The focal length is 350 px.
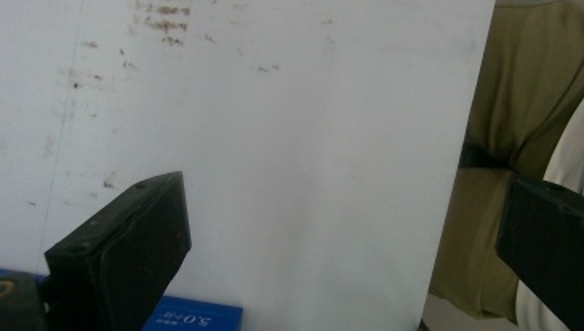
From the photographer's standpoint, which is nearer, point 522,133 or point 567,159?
point 567,159

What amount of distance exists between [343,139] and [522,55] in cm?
24.6

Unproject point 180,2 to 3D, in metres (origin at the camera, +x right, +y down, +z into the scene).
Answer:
(-0.082, -0.120, 0.257)

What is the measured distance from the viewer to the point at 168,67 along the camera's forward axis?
0.852 feet

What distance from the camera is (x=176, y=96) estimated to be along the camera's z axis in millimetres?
261

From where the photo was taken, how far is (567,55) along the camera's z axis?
342mm

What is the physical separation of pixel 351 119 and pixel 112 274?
0.219m

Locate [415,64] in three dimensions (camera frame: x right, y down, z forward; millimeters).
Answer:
(94, -77, 259)

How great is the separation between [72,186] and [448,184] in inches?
11.20

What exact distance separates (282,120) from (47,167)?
178mm

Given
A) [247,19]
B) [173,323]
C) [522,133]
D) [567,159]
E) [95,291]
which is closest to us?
[95,291]

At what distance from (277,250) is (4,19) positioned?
0.853 ft

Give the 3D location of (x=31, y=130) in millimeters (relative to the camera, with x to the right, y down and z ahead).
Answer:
(-192, -26, 263)

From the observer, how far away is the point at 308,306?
270 mm

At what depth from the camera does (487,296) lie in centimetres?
37.0

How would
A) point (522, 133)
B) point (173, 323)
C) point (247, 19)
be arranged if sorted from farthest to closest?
1. point (522, 133)
2. point (247, 19)
3. point (173, 323)

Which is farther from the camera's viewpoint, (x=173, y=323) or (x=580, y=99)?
(x=580, y=99)

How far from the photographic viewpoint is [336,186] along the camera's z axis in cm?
26.4

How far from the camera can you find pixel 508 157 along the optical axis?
417 mm

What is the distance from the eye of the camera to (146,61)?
259 mm

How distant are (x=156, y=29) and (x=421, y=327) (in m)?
0.306

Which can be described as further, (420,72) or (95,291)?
(420,72)

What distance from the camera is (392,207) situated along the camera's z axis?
10.42 inches
